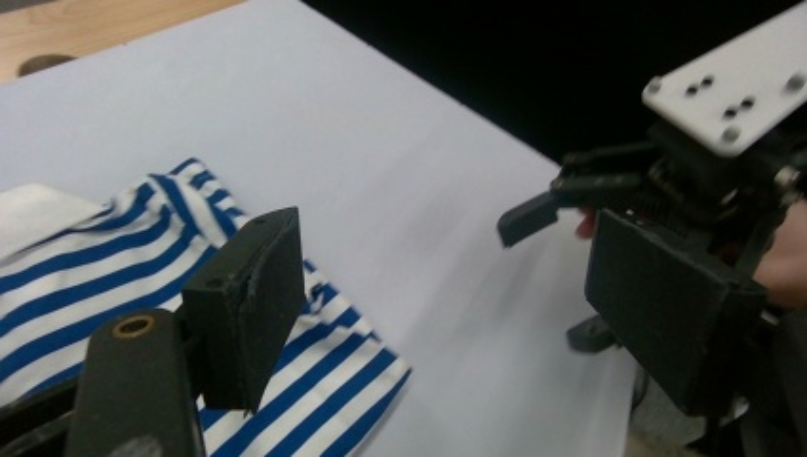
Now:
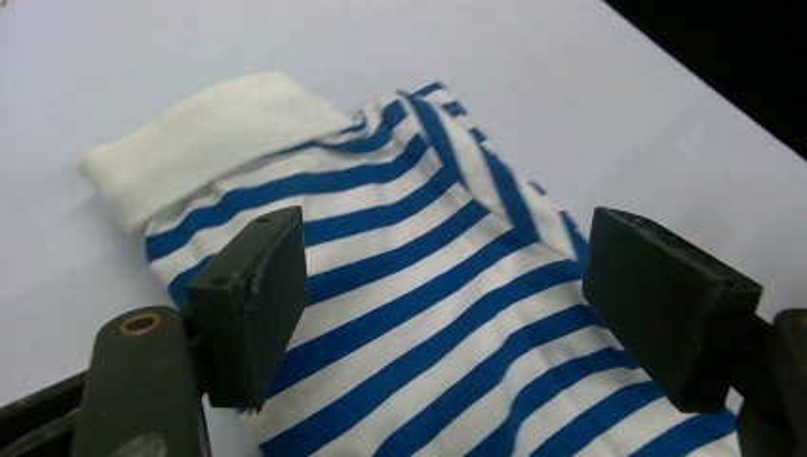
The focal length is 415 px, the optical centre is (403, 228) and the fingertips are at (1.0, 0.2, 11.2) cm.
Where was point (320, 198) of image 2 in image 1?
[77, 270]
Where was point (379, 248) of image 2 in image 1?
[136, 294]
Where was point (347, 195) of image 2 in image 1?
[103, 262]
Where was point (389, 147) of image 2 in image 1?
[143, 218]
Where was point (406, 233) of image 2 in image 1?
[163, 278]
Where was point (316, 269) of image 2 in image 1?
[72, 320]
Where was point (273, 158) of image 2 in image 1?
[30, 250]
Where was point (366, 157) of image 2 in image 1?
[121, 230]
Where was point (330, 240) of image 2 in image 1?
[85, 299]
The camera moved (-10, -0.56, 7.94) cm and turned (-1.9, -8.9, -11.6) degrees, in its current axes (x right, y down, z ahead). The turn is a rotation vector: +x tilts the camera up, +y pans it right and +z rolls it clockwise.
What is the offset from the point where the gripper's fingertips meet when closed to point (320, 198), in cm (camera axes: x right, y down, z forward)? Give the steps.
In image 1: (77, 270)
Lens distortion: small
With the camera's turn undone = (77, 270) rotated by (1.9, 8.9, 11.6) degrees = (170, 199)
Disparity in x = 170 - 320 = -150 px
Pixels from centre = 170 - 403 = -233 px
Depth = (focal length × move right - pixels from centre × move ahead) / disparity = (415 × (-10) - (-233) × 7.94) / (-150) = (-4150 - (-1850.02)) / (-150) = -2299.98 / (-150) = 15.3 cm
Right of the camera = (x - centre x) × depth / focal length = (320 - 403) × 15.3 / 415 = -3.1 cm
Down from the camera = (y - centre y) × depth / focal length = (198 - 228) × 15.3 / 415 = -1.1 cm
From the fingertips = (right, down, depth) - fingertips = (-3.1, -1.1, 15.3) - (1.0, 0.2, 11.2) = (-4.1, -1.3, 4.1) cm
Would closing now pinch that exact spot? no
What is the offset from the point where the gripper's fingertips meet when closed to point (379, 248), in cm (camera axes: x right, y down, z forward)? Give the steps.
In image 1: (136, 294)
Lens distortion: small
With the camera's turn undone = (136, 294) rotated by (1.9, 8.9, 11.6) degrees = (214, 231)
Disparity in x = 214 - 379 = -165 px
Pixels from centre = 214 - 403 = -189 px
Depth = (focal length × move right - pixels from centre × move ahead) / disparity = (415 × (-10) - (-189) × 7.94) / (-165) = (-4150 - (-1500.66)) / (-165) = -2649.34 / (-165) = 16.1 cm
Right of the camera = (x - centre x) × depth / focal length = (379 - 403) × 16.1 / 415 = -0.9 cm
Down from the camera = (y - centre y) × depth / focal length = (248 - 228) × 16.1 / 415 = 0.8 cm
From the fingertips = (right, down, depth) - fingertips = (-0.9, 0.8, 16.1) - (1.0, 0.2, 11.2) = (-1.9, 0.6, 4.9) cm
Would closing now pinch that exact spot? no
